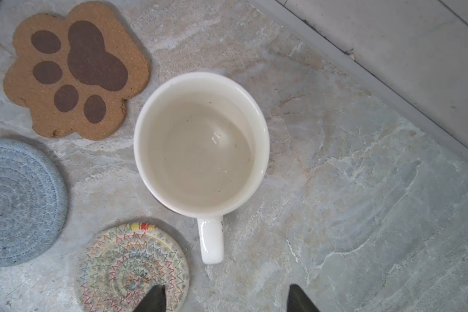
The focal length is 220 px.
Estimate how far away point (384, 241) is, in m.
0.251
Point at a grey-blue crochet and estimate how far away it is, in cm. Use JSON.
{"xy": [4, 198], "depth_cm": 19.8}
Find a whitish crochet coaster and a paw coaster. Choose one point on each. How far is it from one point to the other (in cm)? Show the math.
Whitish crochet coaster: pixel (133, 258), depth ~ 21.6 cm
Paw coaster: pixel (79, 68), depth ~ 20.2 cm
Offset across the image ~ 17.6 cm
Depth offset = 21.6 - 20.2 = 1.4 cm
Total distance = sqrt(offset across the image**2 + depth offset**2) = sqrt(17.6**2 + 1.4**2) = 17.7 cm
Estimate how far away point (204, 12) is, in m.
0.222
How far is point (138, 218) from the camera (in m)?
0.217
